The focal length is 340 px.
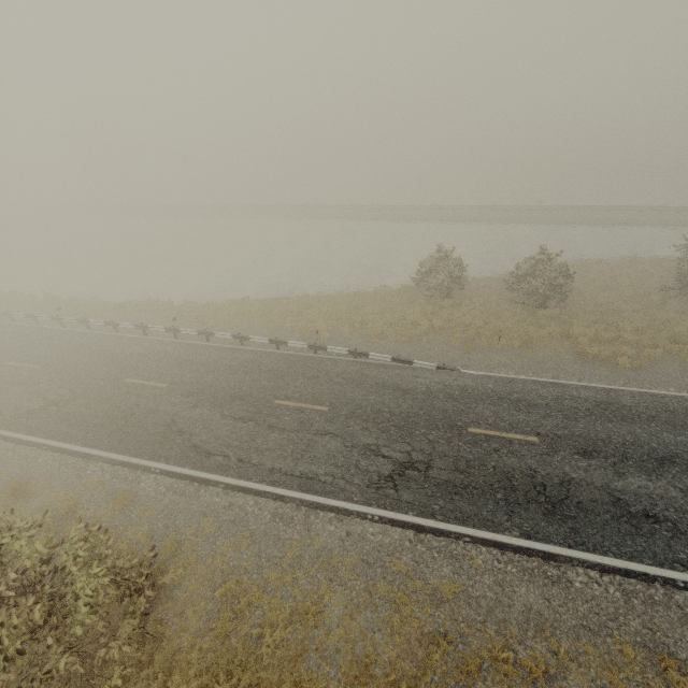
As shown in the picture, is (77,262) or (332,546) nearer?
(332,546)

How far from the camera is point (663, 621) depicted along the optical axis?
24.8 ft

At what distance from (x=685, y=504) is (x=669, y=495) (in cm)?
36

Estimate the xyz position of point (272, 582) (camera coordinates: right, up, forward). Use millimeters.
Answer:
(-1791, -5965, 8617)

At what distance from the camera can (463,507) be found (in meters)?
9.78

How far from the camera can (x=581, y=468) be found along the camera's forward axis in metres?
10.6

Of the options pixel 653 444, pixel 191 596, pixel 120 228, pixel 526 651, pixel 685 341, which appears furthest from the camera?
pixel 120 228

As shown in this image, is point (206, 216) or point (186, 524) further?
point (206, 216)

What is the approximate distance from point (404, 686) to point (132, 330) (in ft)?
67.4

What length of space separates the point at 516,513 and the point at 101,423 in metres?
14.9

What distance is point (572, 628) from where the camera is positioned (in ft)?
24.8

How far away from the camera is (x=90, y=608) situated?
6.61 m

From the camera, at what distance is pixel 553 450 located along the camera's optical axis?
440 inches

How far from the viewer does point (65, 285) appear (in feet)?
94.3

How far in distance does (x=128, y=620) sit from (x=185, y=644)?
4.52ft

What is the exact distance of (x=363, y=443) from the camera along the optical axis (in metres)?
11.8

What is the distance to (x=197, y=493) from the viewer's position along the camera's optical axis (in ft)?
35.5

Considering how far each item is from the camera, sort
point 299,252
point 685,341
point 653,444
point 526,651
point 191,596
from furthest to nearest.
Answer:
1. point 299,252
2. point 685,341
3. point 653,444
4. point 191,596
5. point 526,651
